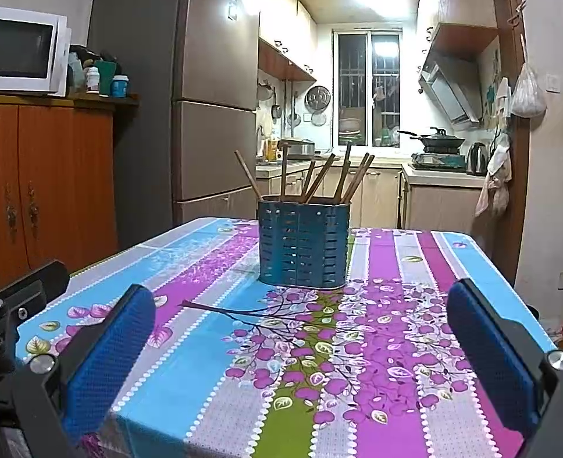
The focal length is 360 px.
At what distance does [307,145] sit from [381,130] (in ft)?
3.21

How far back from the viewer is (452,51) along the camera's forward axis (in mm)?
2047

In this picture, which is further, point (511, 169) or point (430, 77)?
point (430, 77)

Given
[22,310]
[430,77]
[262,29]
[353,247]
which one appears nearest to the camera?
[22,310]

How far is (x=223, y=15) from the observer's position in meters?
1.23

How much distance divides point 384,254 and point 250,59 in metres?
1.17

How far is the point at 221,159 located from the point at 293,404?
3.892 ft

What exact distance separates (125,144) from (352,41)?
10.565ft

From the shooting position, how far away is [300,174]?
2.73 metres

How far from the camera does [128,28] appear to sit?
46.11 inches

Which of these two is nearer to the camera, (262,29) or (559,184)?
(559,184)

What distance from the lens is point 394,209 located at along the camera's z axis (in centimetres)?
330.2

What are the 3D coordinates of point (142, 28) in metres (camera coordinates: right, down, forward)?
(-0.549, -0.750, 1.140)

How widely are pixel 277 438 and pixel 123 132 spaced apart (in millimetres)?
1277

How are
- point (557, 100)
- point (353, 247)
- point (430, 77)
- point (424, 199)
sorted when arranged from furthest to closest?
point (430, 77) > point (424, 199) > point (557, 100) > point (353, 247)

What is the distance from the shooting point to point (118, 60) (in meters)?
1.22

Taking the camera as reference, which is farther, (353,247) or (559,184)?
(559,184)

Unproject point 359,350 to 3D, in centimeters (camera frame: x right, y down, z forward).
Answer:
(8.9, 14.4, 39.6)

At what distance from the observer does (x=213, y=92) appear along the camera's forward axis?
1270 mm

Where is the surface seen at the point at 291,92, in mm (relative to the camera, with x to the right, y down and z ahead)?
(98, -1511, 3763)

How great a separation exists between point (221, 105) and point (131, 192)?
0.49 meters

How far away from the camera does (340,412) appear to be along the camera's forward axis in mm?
297

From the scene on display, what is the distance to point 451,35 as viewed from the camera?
1.74 metres
